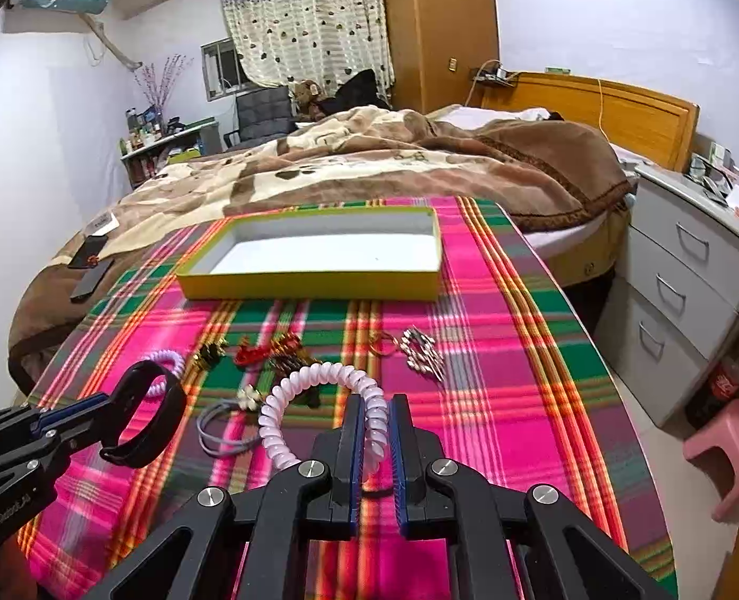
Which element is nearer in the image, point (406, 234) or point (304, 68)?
point (406, 234)

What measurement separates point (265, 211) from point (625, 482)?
76.6cm

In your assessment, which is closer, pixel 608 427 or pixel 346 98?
pixel 608 427

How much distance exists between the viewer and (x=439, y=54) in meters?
1.580

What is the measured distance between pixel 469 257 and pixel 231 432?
0.962 feet

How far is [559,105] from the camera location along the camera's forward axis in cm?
115.1

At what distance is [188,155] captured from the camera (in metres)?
1.954

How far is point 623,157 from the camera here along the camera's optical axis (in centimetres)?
69.0

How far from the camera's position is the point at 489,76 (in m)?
1.519

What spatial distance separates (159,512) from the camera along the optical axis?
143 mm

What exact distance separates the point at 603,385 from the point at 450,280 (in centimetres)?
17.8

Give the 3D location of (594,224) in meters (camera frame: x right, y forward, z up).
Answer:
(0.536, 0.634, 0.191)

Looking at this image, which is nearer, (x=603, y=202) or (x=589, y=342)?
(x=589, y=342)

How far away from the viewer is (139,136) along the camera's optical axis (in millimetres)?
1891

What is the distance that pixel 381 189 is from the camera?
74.7 centimetres

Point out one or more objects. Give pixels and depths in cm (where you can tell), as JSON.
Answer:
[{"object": "brown blanket", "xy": [376, 158]}, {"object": "white curly hair tie", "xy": [317, 391]}, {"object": "silver clip", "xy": [420, 356], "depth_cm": 23.9}]

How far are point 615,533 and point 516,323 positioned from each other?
18.7 cm

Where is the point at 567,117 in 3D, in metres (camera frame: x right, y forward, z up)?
(0.898, 1.127, 0.860)
